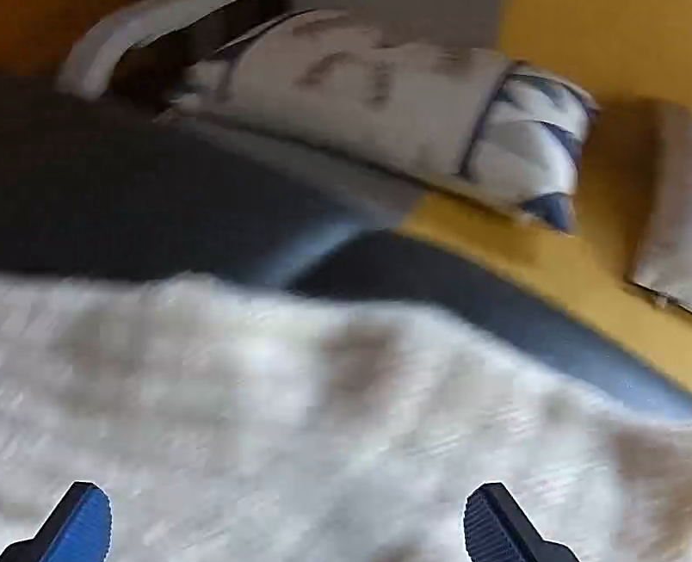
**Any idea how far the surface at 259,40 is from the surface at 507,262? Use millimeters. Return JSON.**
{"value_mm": 433}

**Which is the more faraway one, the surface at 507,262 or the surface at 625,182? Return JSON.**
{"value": "surface at 625,182"}

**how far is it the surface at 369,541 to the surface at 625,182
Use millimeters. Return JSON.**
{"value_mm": 712}

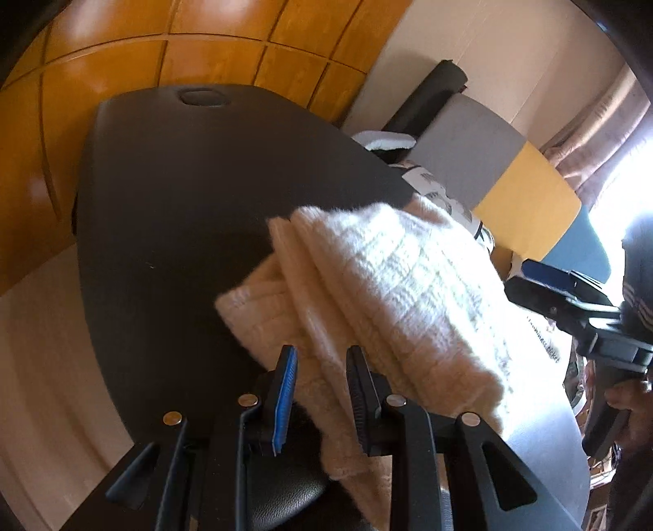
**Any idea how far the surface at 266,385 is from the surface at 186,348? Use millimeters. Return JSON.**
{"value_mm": 90}

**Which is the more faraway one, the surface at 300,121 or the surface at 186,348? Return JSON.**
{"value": "surface at 300,121"}

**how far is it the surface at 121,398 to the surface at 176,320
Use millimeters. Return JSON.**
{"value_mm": 70}

